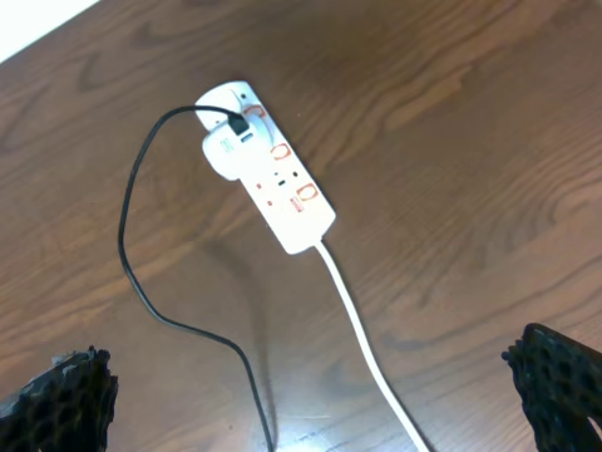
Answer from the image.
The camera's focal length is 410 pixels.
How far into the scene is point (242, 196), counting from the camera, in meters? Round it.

It's 0.46 m away.

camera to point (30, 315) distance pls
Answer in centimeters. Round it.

Around 47 cm.

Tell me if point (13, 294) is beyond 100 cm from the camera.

no

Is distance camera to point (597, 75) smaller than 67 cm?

yes

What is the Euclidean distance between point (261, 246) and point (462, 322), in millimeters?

226 mm or so.

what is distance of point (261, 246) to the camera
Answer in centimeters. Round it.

45 cm or so.

